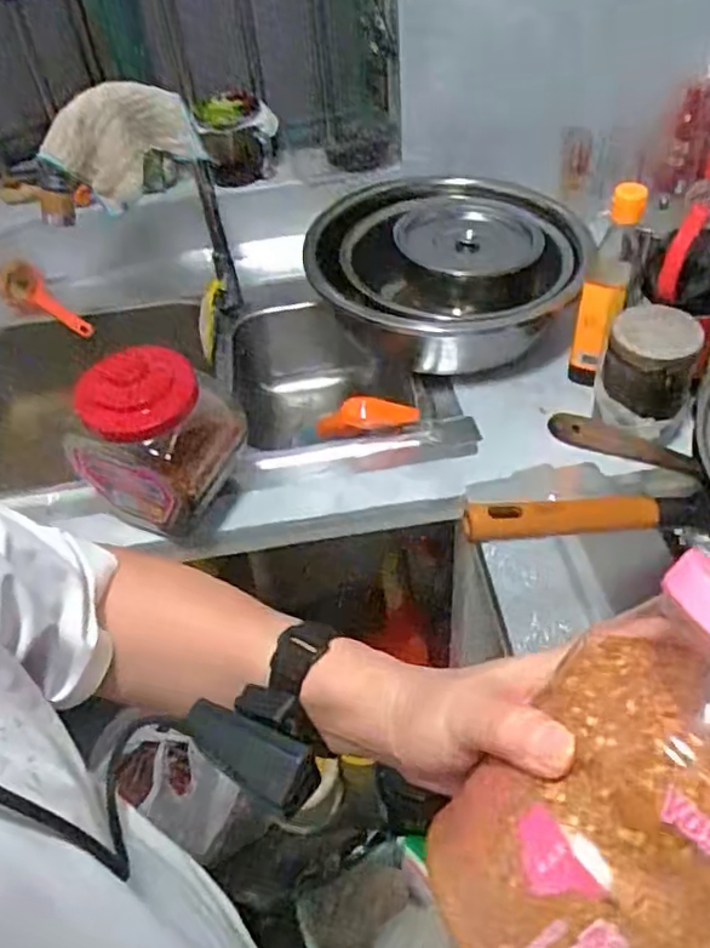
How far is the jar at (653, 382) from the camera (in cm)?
83.1
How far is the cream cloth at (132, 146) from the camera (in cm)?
88.3
